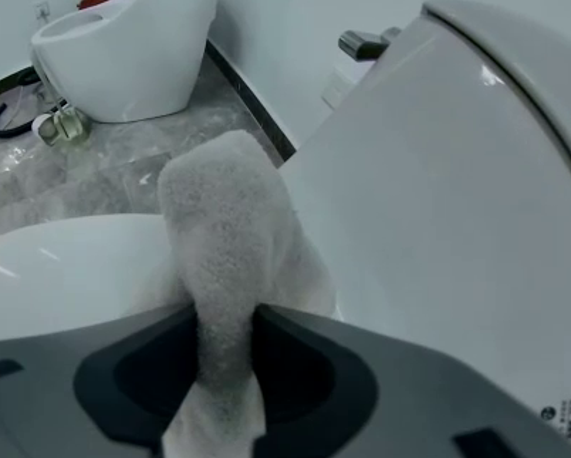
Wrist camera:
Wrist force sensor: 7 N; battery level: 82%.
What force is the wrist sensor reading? 7 N
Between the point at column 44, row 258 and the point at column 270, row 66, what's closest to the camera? point at column 44, row 258
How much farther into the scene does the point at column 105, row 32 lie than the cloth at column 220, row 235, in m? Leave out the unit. 0.202
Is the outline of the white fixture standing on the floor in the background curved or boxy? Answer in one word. Curved
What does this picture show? A gripper holds a light grey cloth over a glossy white toilet in a bathroom with a grey tiled floor.
